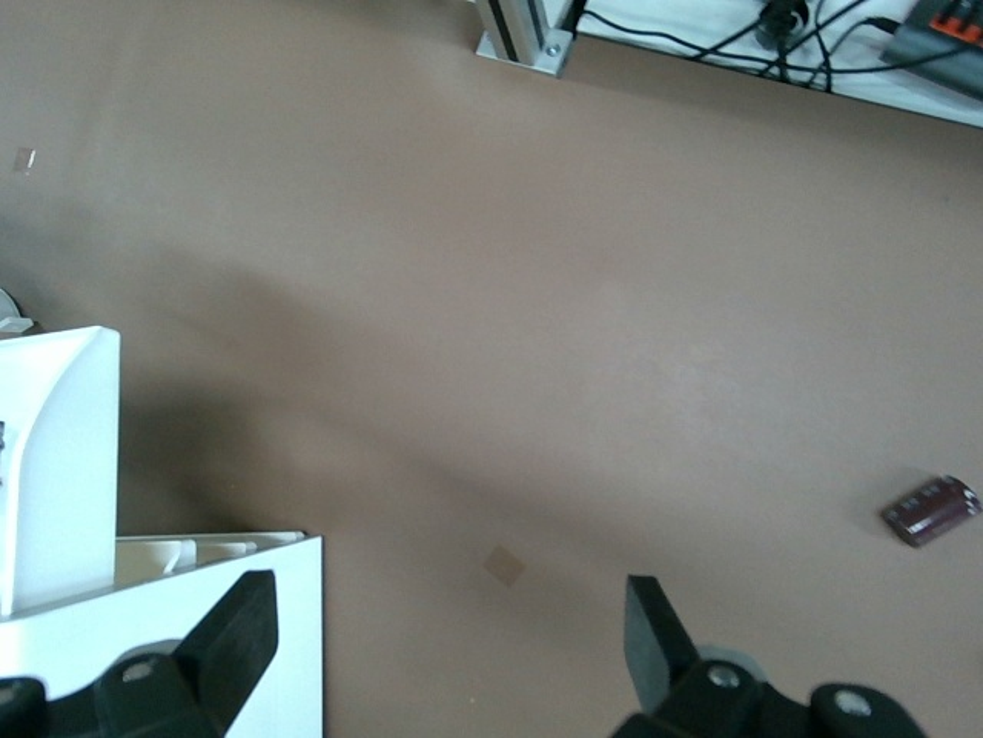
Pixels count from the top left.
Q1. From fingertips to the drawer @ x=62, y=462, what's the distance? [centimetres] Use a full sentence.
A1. Measured from the fingertips, the drawer @ x=62, y=462 is 28 cm away.

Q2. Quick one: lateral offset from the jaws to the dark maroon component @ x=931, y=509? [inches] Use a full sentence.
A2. Measured sideways from the fingers, the position of the dark maroon component @ x=931, y=509 is 12 in right.

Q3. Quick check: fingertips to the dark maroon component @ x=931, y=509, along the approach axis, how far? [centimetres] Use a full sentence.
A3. In the gripper's forward direction, the gap from the tips to the dark maroon component @ x=931, y=509 measures 24 cm.

